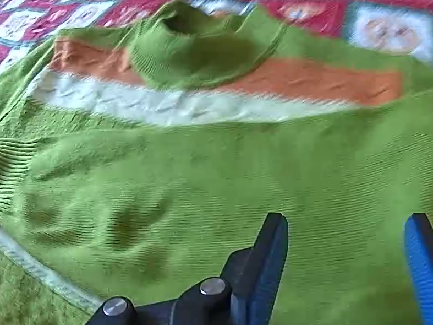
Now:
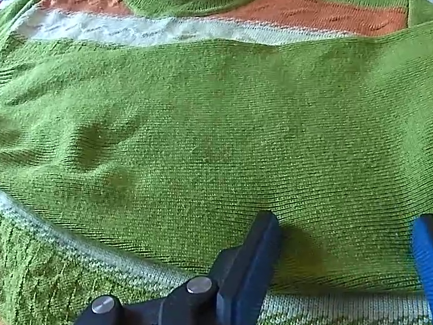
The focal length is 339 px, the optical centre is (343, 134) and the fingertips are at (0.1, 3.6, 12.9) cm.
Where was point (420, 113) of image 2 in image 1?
[413, 185]
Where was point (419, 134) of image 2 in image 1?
[412, 205]
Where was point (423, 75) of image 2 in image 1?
[416, 147]
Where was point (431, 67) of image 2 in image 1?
[422, 139]
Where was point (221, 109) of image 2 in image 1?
[236, 190]
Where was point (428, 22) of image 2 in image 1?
[420, 93]
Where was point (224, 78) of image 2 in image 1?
[237, 159]
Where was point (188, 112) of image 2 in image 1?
[207, 194]
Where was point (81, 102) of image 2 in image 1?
[110, 186]
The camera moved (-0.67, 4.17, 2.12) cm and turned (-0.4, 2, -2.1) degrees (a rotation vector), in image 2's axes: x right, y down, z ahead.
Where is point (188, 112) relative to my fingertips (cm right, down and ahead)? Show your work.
Match in image 1: (207, 194)
Lens distortion: too large to triangulate
Estimated depth ≈ 14.1 cm
Right of the camera ≈ -7.0 cm
Down from the camera ≈ -1.0 cm
From the fingertips = (right, down, depth) − fingertips = (-7.0, -1.0, 14.1) − (0.1, 3.6, 12.9) = (-7.1, -4.6, 1.2) cm
Between the fingers? no
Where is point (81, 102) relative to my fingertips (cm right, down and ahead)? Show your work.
Match in image 1: (110, 186)
Lens distortion: too large to triangulate
Estimated depth ≈ 13.8 cm
Right of the camera ≈ -13.8 cm
Down from the camera ≈ -1.7 cm
From the fingertips = (right, down, depth) − fingertips = (-13.8, -1.7, 13.8) − (0.1, 3.6, 12.9) = (-13.9, -5.3, 0.9) cm
Between the fingers? no
